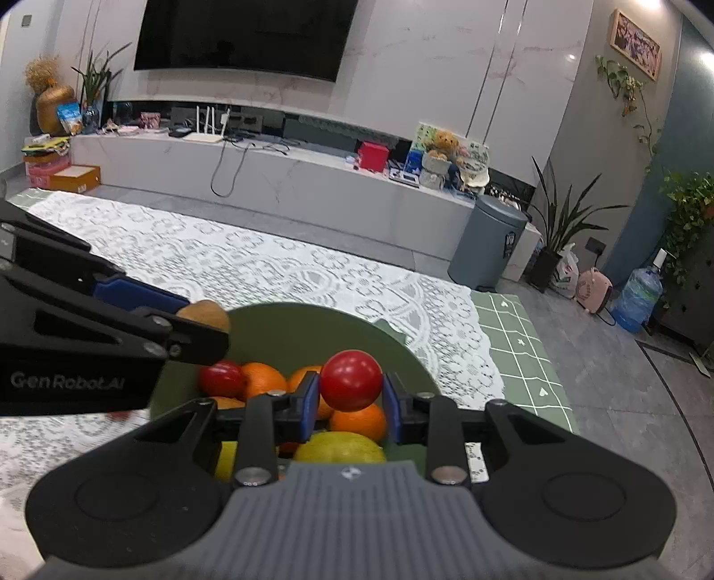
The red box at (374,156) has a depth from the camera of 5 feet.
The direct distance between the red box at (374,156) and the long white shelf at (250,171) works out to 2 feet.
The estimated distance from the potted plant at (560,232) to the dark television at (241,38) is 6 feet.
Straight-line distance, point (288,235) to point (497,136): 4 feet.
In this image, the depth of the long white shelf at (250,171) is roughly 5 feet.
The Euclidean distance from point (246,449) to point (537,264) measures 6 feet.
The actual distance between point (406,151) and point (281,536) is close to 6 feet.
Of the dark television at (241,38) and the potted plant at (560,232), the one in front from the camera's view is the dark television.
